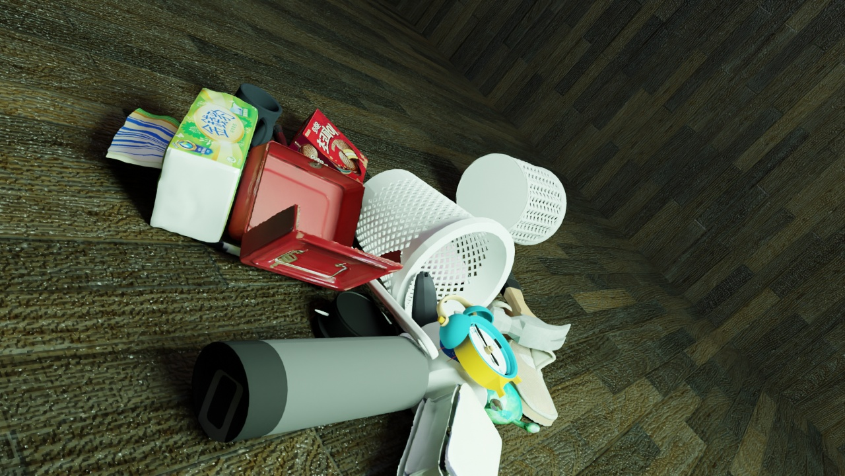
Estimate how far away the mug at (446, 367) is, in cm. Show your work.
Edges: (434, 322), (434, 398)
Actual size across the view ≈ 9.1 cm
Apparent size = 398 - 322 = 76 px
Focal length ≈ 610 px
Distance from the camera = focal length · actual size / apparent size = 610 · 9.1 / 76 = 73.0 cm
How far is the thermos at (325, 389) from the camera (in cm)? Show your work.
Edges: (192, 392), (428, 381)
Actual size across the view ≈ 22.9 cm
Apparent size = √((428 - 192)² + (392 - 381)²) = 236 px
Distance from the camera = focal length · actual size / apparent size = 610 · 22.9 / 236 = 59.2 cm
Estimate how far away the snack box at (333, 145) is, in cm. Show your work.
Edges: (299, 129), (368, 164)
Actual size across the view ≈ 13.5 cm
Apparent size = √((368 - 299)² + (164 - 129)²) = 77 px
Distance from the camera = focal length · actual size / apparent size = 610 · 13.5 / 77 = 106.9 cm
